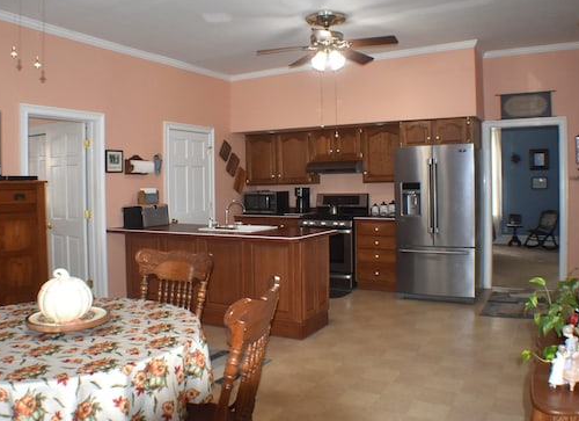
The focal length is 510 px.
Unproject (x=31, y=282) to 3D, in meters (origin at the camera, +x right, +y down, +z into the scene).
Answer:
(-2.03, 0.57, 4.01)

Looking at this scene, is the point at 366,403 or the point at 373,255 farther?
the point at 373,255

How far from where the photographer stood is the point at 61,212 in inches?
215

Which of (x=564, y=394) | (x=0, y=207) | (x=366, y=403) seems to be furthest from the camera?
(x=0, y=207)

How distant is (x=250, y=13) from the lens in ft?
14.8

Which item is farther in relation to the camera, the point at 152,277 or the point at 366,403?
the point at 152,277

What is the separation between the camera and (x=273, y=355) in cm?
399

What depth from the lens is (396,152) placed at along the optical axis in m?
5.85

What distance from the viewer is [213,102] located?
6.78 meters

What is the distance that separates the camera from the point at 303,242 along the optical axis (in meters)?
4.34

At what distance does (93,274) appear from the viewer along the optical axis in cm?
524

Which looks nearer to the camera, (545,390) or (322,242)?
(545,390)

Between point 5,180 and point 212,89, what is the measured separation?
11.2ft

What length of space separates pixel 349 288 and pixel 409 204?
133 centimetres

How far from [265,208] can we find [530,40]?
374 cm

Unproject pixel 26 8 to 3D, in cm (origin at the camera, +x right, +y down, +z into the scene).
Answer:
(-221, -169, 425)

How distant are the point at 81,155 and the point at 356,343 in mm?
3300

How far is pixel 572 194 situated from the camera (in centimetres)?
585

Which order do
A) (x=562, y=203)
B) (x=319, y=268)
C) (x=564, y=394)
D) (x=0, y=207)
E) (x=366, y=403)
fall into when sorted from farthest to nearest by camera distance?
(x=562, y=203) > (x=319, y=268) > (x=0, y=207) > (x=366, y=403) > (x=564, y=394)

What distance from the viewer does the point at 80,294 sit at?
1954mm

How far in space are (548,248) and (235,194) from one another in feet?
21.2

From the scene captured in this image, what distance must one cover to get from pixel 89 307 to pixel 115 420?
0.62 metres

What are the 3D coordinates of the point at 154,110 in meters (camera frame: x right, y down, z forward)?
(-1.54, -1.14, 5.82)
